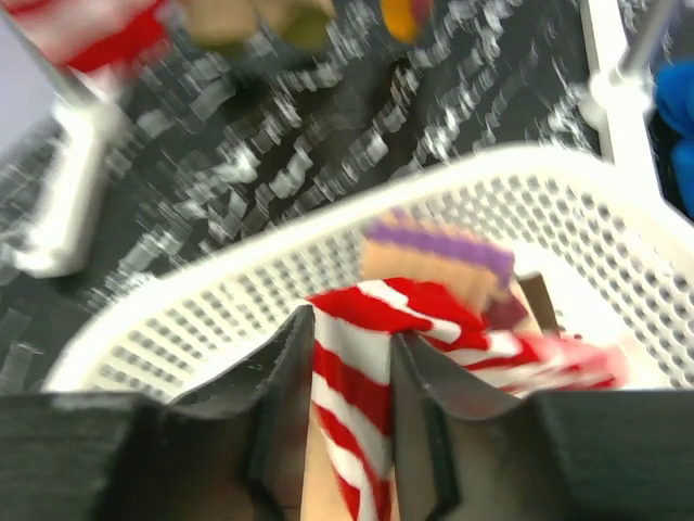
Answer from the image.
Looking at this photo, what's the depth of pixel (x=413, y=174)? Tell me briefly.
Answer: Roughly 37.9cm.
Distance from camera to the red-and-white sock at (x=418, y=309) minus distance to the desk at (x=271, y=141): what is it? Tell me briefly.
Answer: About -28.1cm.
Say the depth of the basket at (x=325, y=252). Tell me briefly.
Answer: 26.9cm.
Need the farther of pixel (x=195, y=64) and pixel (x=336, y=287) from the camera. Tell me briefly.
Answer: Pixel (x=195, y=64) is farther.
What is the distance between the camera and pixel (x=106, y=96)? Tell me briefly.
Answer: It's roughly 42.7cm from the lens.
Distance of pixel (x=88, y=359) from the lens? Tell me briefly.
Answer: Around 22.6cm.
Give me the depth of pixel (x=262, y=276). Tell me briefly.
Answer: 26.2cm from the camera.
